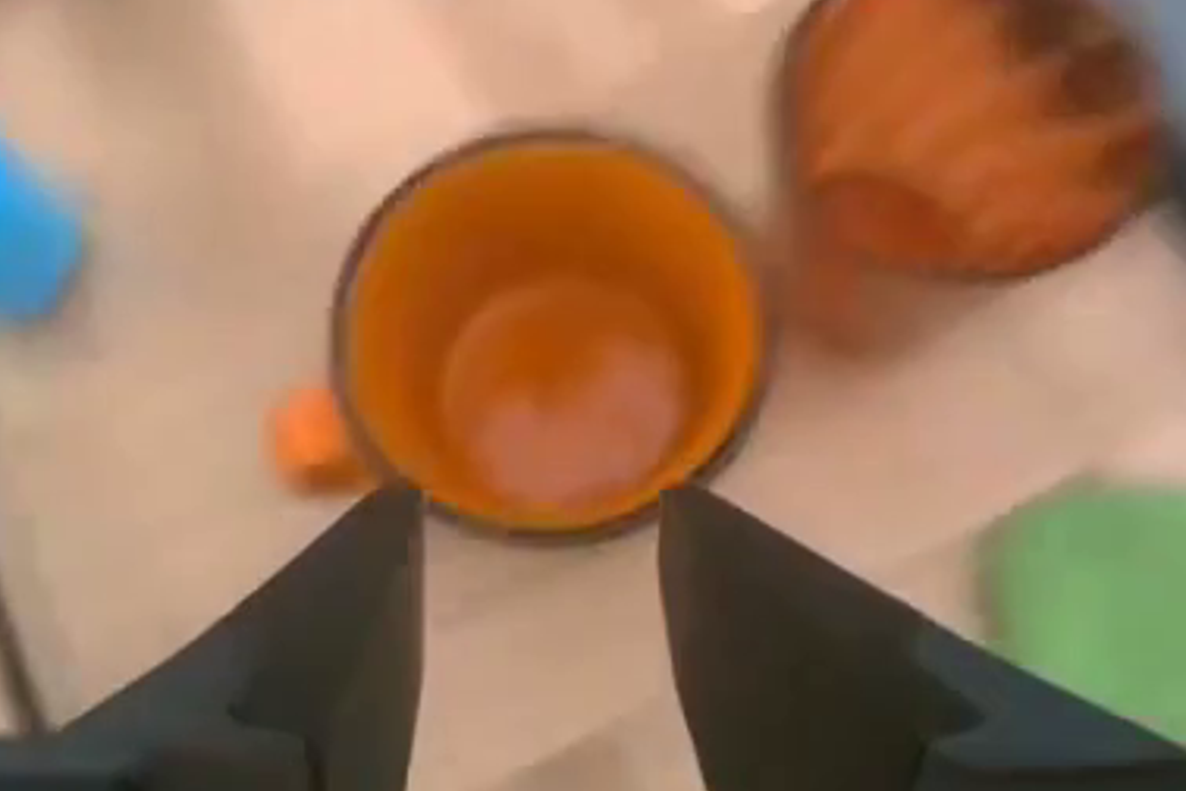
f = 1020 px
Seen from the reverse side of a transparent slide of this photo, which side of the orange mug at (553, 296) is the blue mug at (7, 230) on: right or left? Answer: Right
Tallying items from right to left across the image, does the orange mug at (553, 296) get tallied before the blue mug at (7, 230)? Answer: Yes
